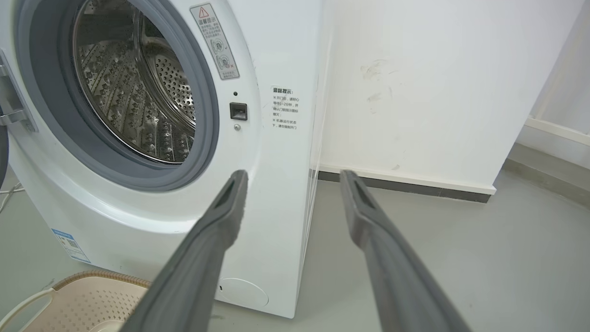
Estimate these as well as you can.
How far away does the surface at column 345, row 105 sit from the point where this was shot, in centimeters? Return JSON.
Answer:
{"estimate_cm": 83.8}
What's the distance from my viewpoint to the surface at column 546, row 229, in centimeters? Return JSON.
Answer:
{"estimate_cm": 80.8}
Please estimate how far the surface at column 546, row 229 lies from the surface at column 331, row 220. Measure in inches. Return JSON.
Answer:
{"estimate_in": 30.4}
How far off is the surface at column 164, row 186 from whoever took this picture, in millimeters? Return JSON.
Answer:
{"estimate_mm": 398}
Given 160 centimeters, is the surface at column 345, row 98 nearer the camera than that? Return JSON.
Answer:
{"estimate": true}
